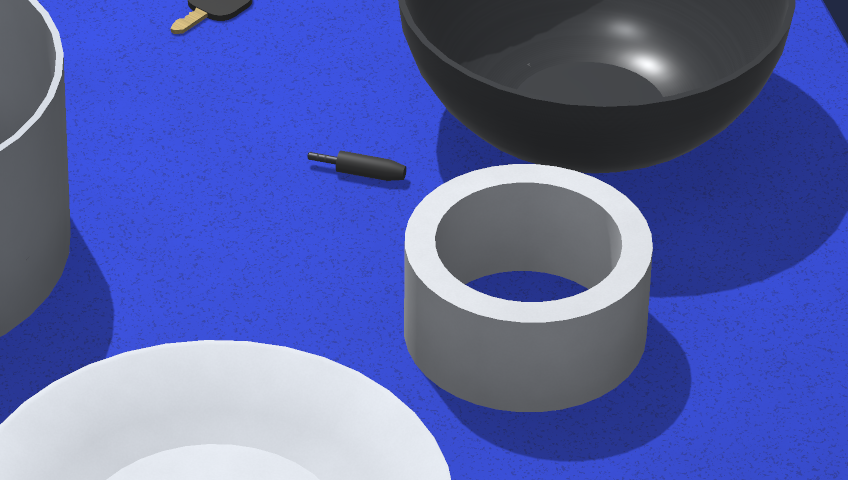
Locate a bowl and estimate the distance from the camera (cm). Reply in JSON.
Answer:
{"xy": [596, 70], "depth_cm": 151.0}

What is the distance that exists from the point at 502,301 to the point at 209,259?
0.15 m

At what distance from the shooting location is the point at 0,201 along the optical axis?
1328mm

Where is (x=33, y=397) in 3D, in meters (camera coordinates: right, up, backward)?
(-0.154, -0.062, -1.309)

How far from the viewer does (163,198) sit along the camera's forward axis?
4.732 ft

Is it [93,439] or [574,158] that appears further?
[574,158]

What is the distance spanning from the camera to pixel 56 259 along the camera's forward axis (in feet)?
4.56

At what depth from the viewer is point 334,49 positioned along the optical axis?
1.53m

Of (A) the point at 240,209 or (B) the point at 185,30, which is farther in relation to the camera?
(B) the point at 185,30

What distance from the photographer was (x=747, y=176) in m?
1.46

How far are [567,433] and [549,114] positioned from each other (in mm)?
141

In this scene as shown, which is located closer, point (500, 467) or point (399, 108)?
point (500, 467)

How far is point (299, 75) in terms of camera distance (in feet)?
4.96

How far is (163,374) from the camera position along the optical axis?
4.356ft

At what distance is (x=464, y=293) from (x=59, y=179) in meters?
0.18

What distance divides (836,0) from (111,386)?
1.89 meters

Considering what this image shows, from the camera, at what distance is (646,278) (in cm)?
133.8

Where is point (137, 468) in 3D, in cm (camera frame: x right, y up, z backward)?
(-11.3, -9.0, -130.6)
